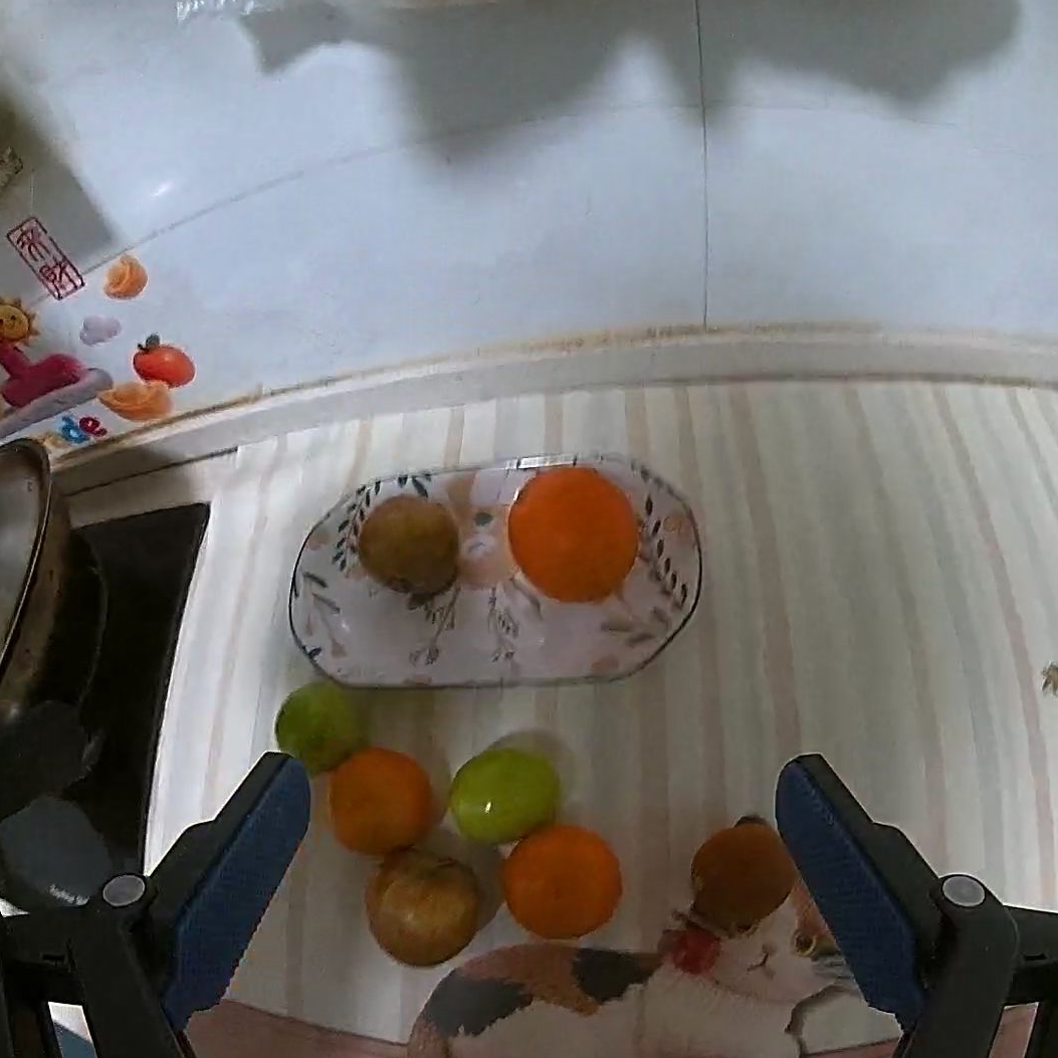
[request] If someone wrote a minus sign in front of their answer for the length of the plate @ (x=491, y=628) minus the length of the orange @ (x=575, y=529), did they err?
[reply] yes
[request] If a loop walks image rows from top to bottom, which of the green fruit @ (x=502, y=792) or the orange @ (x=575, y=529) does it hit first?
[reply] the orange
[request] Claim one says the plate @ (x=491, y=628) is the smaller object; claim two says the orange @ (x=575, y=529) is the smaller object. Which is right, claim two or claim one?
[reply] claim two
